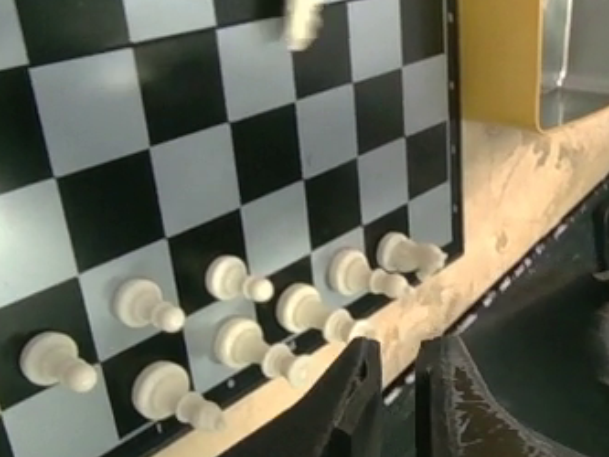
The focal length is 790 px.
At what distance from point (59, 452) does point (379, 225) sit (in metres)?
0.16

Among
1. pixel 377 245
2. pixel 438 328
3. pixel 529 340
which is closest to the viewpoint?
pixel 529 340

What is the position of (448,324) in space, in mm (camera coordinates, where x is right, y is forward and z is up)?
(83, 442, -55)

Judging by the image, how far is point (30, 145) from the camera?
23.4 cm

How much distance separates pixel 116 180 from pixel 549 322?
13.8 cm

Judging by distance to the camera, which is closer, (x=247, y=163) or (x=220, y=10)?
(x=220, y=10)

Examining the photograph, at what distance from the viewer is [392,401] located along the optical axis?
41.0 centimetres

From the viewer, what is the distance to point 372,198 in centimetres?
34.2

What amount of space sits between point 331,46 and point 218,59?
0.05 metres

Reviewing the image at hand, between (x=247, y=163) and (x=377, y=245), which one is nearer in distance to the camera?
(x=247, y=163)

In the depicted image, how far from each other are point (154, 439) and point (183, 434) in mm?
13

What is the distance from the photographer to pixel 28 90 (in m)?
0.23

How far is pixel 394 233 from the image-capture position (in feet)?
1.17

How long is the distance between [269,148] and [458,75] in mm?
119

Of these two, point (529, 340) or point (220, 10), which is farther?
point (220, 10)

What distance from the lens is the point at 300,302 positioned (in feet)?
1.03

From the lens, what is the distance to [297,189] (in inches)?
12.20

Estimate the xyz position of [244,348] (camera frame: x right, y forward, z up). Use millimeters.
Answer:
(-20, 298, -44)

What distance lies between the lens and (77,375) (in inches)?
10.00

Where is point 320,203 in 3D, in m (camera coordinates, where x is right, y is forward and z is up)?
(0.008, 0.321, 0.010)

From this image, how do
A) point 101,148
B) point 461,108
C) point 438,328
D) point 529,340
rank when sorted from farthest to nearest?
point 438,328 > point 461,108 > point 101,148 > point 529,340

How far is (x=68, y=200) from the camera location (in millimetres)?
245

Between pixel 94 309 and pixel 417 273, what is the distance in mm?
144
